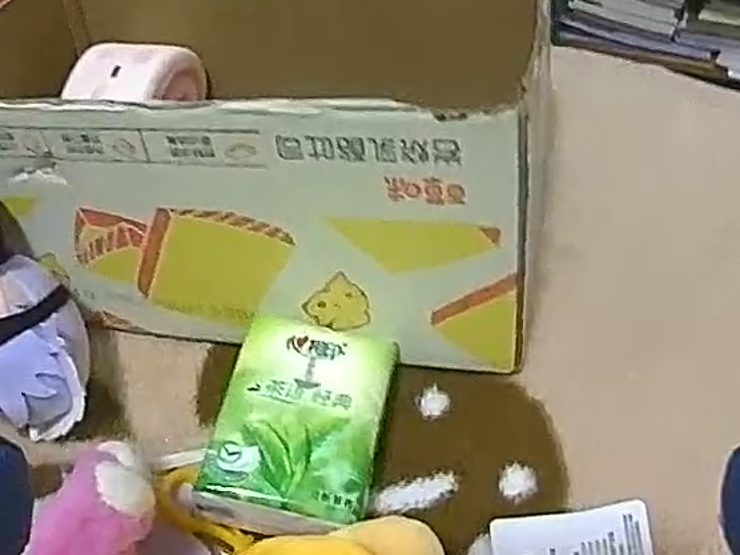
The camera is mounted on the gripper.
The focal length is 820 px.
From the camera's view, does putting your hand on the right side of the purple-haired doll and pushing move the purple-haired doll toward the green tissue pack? no
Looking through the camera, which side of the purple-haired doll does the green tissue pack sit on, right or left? right
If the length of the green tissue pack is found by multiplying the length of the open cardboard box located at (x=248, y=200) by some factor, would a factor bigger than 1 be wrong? yes
